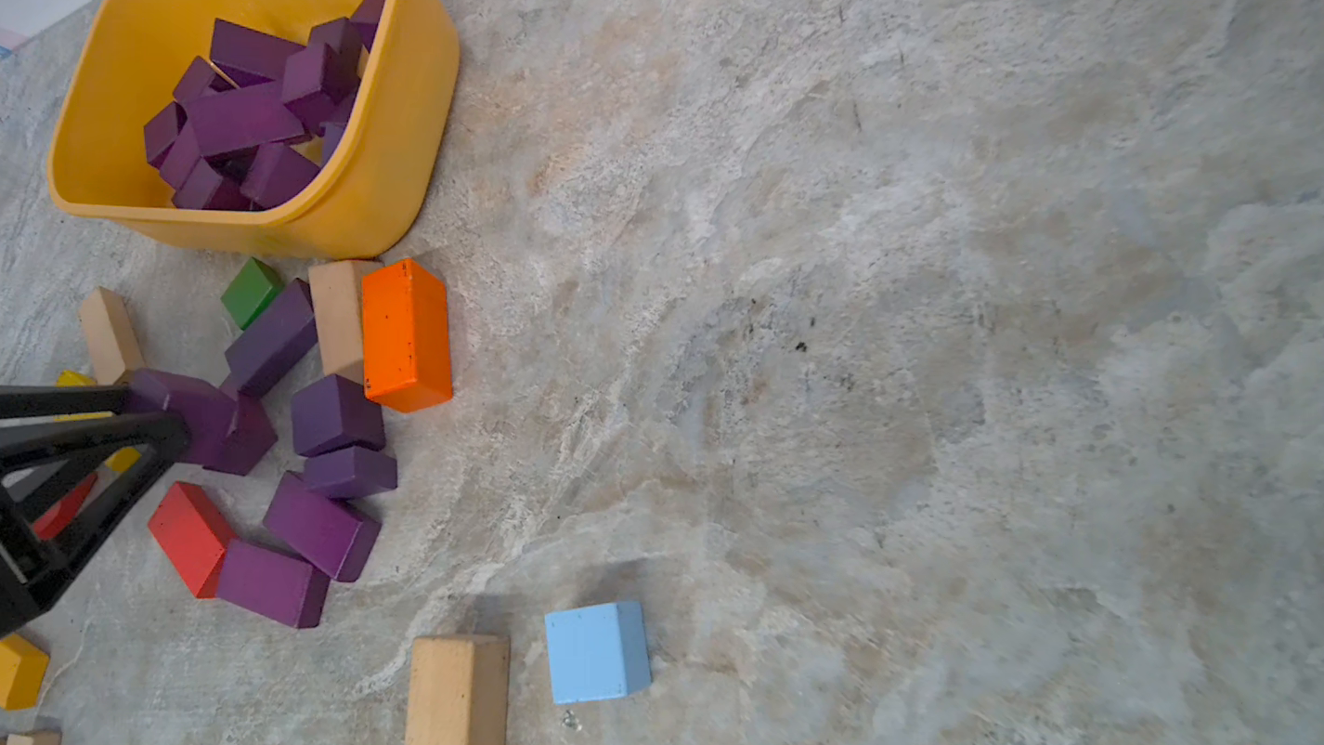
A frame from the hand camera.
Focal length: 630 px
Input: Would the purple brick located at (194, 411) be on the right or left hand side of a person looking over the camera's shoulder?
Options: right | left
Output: left
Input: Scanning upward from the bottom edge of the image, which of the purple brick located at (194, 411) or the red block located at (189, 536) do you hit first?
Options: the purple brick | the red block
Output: the red block
